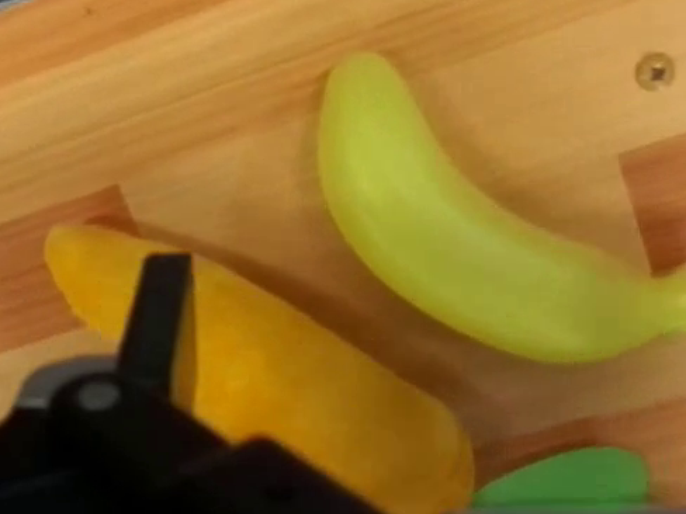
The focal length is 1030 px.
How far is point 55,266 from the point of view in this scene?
22.3 centimetres

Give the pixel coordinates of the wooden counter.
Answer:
[190,30]

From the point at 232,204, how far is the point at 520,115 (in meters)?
0.07

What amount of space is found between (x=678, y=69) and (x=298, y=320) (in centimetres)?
9.8

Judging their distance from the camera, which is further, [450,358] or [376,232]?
[450,358]

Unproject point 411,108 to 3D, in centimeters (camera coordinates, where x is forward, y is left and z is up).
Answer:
(21.9, -1.4, 3.2)

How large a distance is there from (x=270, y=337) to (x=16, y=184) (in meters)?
0.07

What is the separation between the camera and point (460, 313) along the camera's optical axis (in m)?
0.22

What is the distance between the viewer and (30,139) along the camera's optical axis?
23.4 centimetres

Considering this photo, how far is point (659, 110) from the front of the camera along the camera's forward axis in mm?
226

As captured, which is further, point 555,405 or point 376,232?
point 555,405

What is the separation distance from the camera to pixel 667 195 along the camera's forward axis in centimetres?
23.2

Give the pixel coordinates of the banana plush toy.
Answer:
(480, 242)

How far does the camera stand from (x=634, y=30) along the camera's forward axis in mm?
220

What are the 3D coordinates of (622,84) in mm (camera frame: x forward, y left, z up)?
(224, -60, 38)

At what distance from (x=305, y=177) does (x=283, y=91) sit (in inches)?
0.80

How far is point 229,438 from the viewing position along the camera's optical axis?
21.9 centimetres

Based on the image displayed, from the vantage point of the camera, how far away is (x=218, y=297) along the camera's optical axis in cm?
22.1
